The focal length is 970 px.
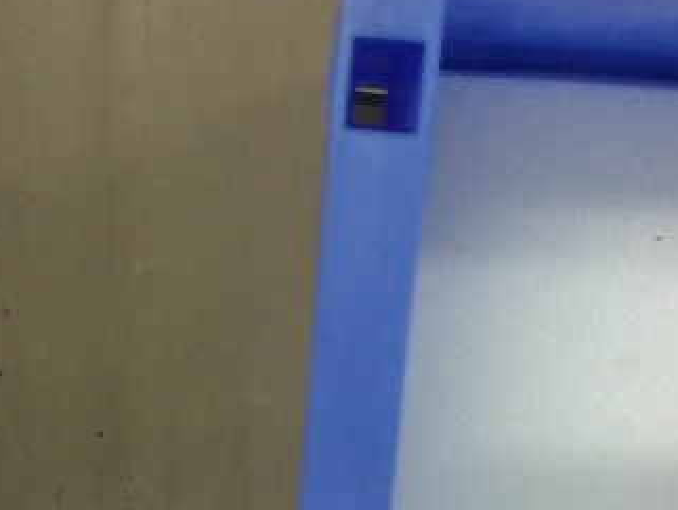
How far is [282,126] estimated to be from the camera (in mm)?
247

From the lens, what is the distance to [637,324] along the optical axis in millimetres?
251

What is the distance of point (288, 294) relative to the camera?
252mm

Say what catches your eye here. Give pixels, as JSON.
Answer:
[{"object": "wall", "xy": [339, 471]}]

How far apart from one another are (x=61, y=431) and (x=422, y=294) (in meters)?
0.104

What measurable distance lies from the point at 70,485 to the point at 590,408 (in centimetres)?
14.1

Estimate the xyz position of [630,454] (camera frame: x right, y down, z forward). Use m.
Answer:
(0.076, 0.052, 0.255)

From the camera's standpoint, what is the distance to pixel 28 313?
253 mm

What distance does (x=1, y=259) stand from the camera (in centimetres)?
25.2

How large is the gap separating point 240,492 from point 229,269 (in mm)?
61

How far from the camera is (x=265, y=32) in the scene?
0.245 m

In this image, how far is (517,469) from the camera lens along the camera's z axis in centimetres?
25.5

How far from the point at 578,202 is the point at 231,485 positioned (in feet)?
0.382

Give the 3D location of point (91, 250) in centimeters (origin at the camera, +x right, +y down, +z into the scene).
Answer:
(-6.5, -0.1, 25.2)

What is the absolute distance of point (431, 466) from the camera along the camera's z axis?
0.256 meters
